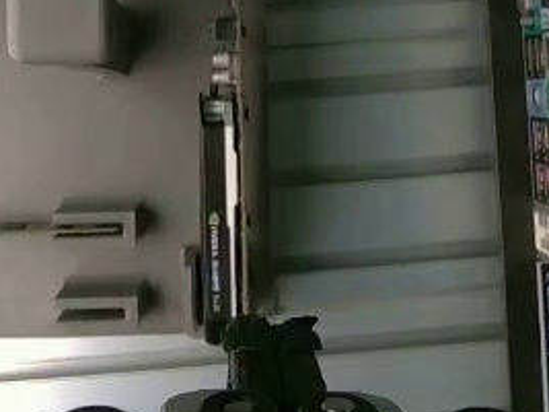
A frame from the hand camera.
Distance of the tray at pixel 3,157 from the lens?
=> 14.0 in
How far is the surface at 420,400 away from the gpu at pixel 218,157?
=> 6.7 in
i need the depth for the surface at 299,112
=> 14.5 in
